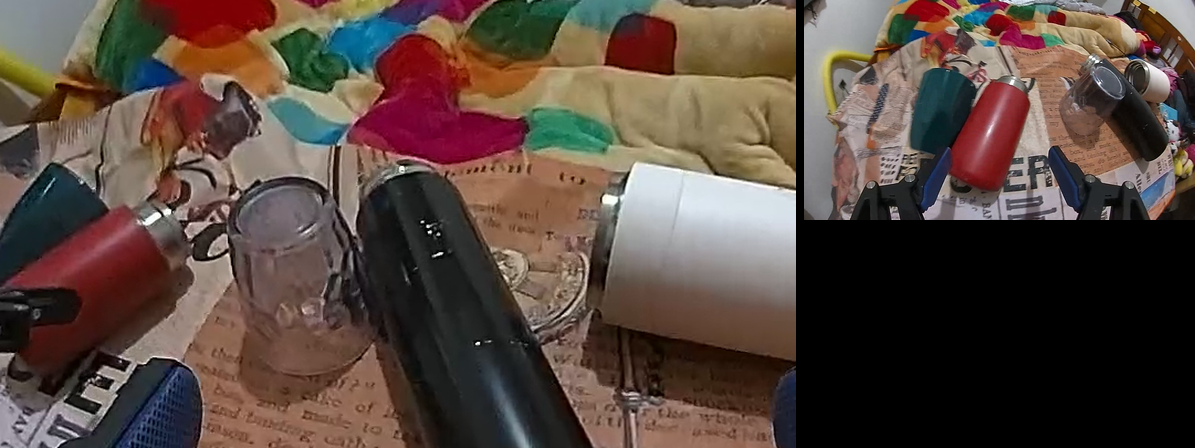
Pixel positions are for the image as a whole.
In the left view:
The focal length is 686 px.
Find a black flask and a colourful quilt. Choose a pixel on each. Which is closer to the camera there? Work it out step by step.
Black flask: at (475, 343), depth ≈ 27.7 cm
Colourful quilt: at (503, 45), depth ≈ 80.6 cm
Depths: 27.7 < 80.6
Closer to the camera: black flask
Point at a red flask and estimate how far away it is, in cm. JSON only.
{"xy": [94, 272], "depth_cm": 34.4}
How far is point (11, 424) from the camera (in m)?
0.31
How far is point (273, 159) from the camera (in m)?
0.60
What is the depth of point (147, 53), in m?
0.73
